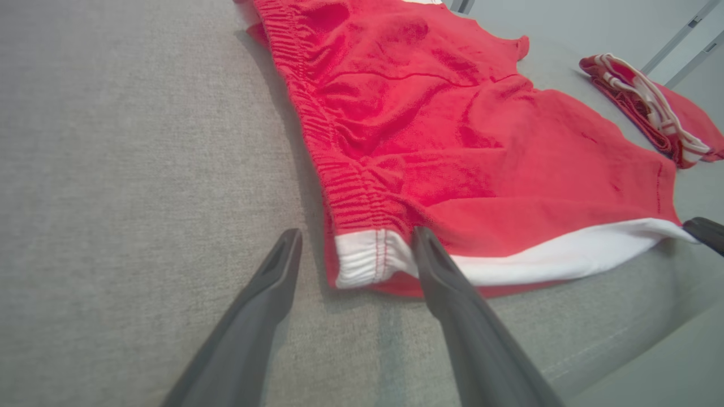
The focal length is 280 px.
Q1. Checking: how far is pixel (143,214) from the garment near (453,147), in cm? Round it.
A1. It's about 16 centimetres.

Q2. the depth at pixel (143,214), in cm? Round it.
A2. Looks like 11 centimetres.

Q3. Looking at this photo, is pixel (473,74) or the garment near (453,147) farther from where the picture was taken?
A3. Pixel (473,74) is deeper.

